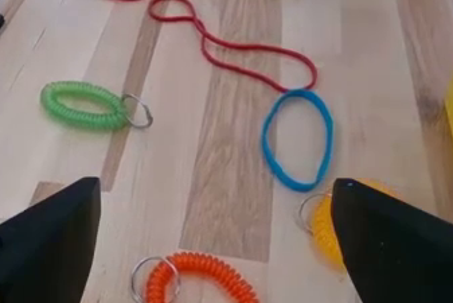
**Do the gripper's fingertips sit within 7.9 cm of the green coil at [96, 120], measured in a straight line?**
no

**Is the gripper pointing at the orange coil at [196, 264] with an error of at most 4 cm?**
no

